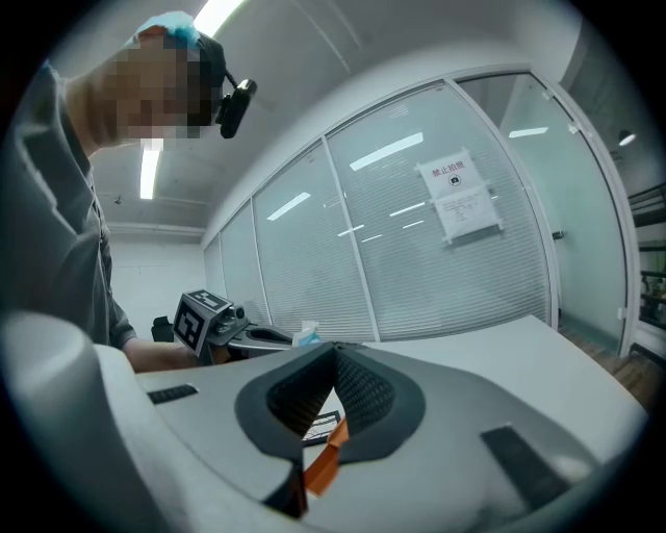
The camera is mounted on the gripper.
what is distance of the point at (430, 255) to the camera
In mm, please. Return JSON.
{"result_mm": 786}
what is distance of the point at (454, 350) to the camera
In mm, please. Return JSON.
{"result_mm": 551}
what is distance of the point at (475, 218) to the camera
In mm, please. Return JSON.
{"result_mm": 639}
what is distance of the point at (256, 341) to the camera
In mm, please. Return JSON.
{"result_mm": 191}
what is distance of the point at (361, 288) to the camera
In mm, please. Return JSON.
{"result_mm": 999}
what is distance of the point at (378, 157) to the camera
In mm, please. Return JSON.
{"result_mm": 912}
